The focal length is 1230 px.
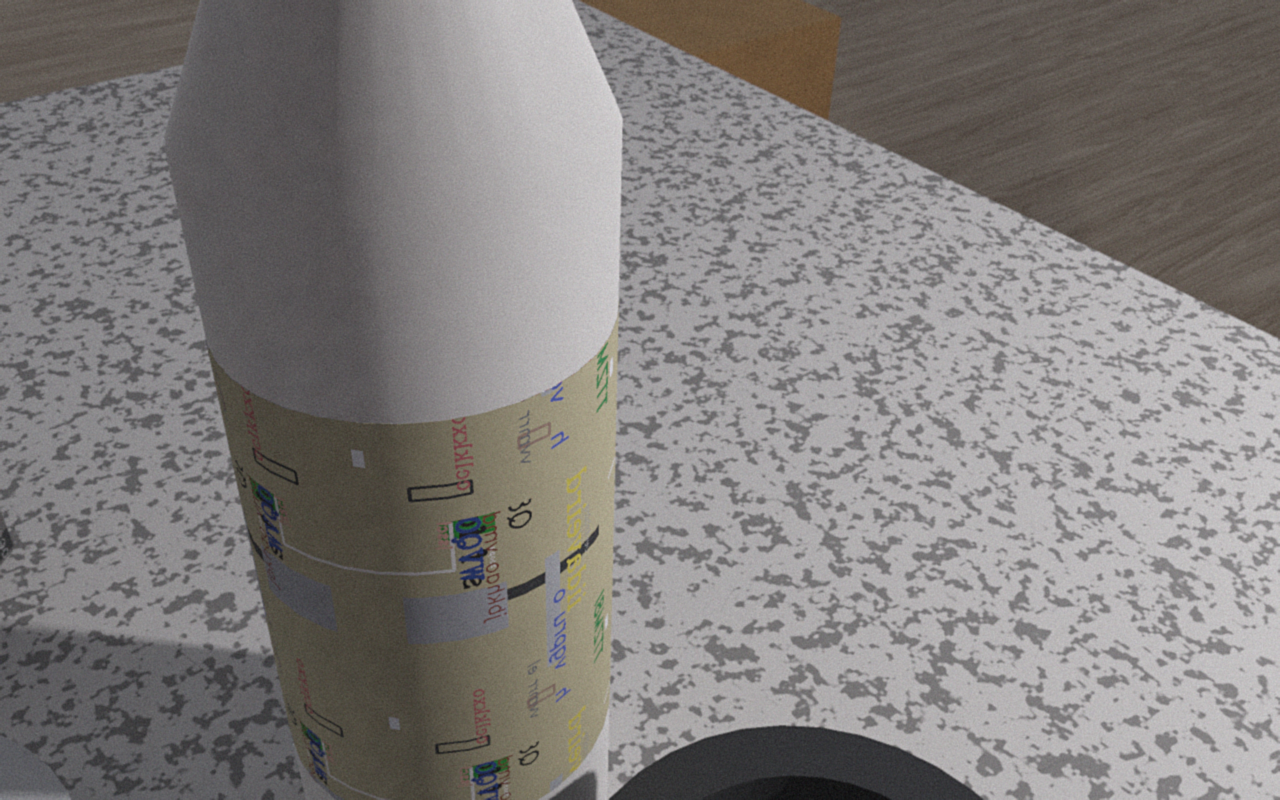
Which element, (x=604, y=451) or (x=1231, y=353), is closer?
(x=604, y=451)

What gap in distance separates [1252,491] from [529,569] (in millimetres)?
306

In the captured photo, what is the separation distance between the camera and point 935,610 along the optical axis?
37.6 centimetres

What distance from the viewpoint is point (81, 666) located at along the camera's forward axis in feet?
1.144

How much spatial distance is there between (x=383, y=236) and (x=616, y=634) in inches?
8.27

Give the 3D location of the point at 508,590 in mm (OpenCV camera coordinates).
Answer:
(-25, 36, 229)

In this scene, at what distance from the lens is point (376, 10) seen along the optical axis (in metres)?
0.171

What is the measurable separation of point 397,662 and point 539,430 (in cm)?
5.7

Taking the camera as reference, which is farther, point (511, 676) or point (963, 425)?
point (963, 425)

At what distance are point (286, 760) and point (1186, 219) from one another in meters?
2.553

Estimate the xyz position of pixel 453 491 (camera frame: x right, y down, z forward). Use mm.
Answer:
(-32, 16, 210)

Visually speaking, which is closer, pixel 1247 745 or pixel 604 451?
pixel 604 451

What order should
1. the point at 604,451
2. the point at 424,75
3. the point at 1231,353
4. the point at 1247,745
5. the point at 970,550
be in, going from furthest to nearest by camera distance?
the point at 1231,353 → the point at 970,550 → the point at 1247,745 → the point at 604,451 → the point at 424,75

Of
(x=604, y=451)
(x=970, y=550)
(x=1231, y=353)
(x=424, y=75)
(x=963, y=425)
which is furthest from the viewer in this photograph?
(x=1231, y=353)

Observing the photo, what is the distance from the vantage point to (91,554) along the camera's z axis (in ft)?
1.263

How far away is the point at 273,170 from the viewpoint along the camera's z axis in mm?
178

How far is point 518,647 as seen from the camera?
0.239m

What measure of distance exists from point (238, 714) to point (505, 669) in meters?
0.132

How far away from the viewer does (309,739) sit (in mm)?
263

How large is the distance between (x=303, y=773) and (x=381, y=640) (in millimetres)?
71

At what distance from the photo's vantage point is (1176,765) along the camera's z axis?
0.333 meters

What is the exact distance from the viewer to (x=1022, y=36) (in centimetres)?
336.4

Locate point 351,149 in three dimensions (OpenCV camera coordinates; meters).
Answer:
(-0.041, -0.036, 0.176)
